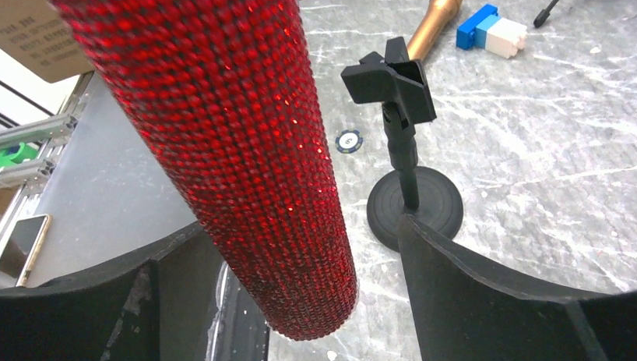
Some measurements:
Need to know the nearer one: the empty clip seen at <392, 81> or the point at <503, 90>.
empty clip seen at <392, 81>
For my depth test, please say which of the point at <498, 253> and the point at <121, 343> is the farther object.
point at <498, 253>
Give me the depth of the point at <371, 267>. Report lengths in m.
0.382
the point at <441, 78> or the point at <165, 157> nearer to camera
point at <165, 157>
What depth would a depth sensor at the camera report for the point at <146, 334>, in m?
0.083
